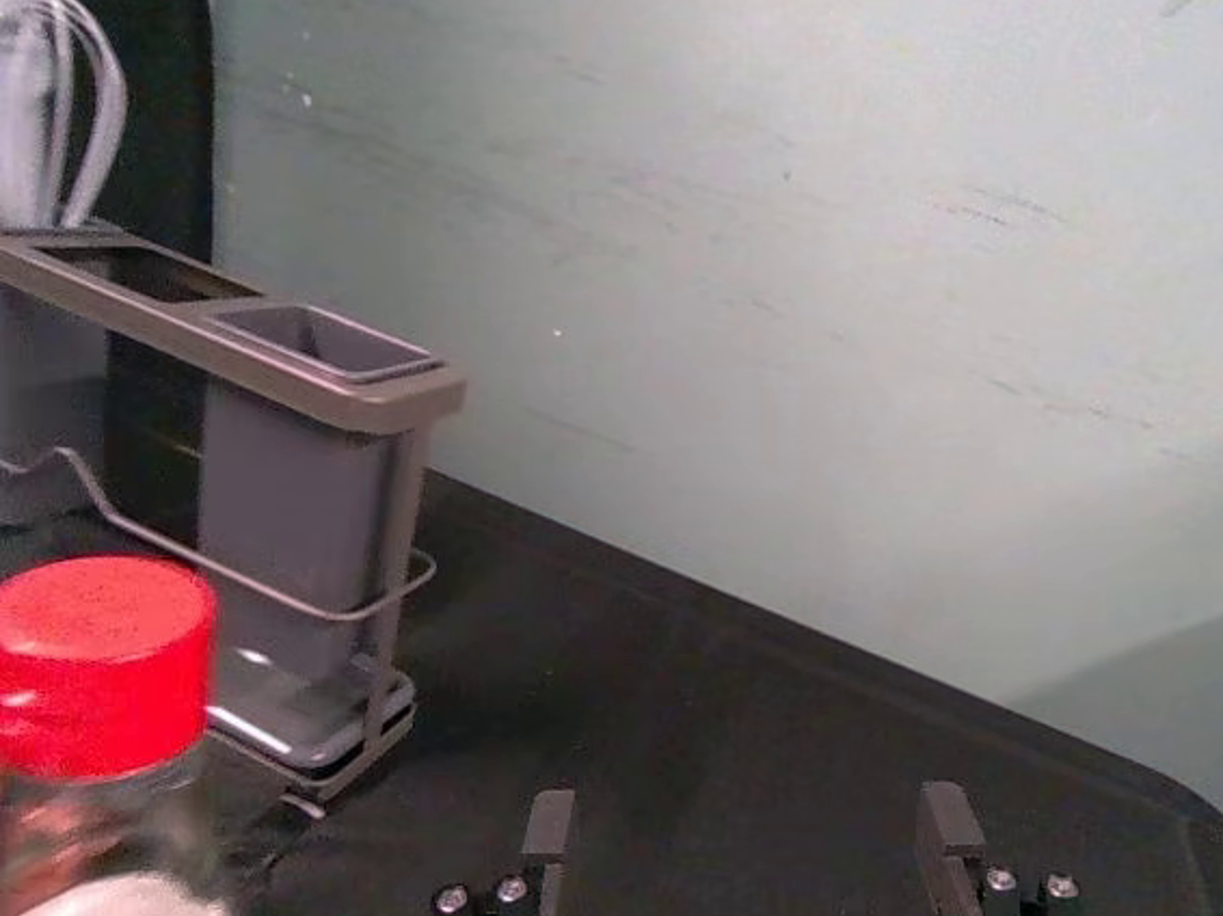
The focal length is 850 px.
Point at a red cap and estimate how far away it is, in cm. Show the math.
Position in the image: (102, 634)
Edges: (108, 558), (108, 774)
Size in pixels = 774 - 558 = 216 px
Actual size ≈ 3.3 cm
Distance from the camera = focal length * actual size / size in pixels = 850 * 3.3 / 216 = 13.0 cm
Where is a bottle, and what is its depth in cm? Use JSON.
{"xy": [117, 914], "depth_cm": 13.4}
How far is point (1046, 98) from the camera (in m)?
0.667
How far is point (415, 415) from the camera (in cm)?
27.5
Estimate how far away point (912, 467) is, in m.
0.795
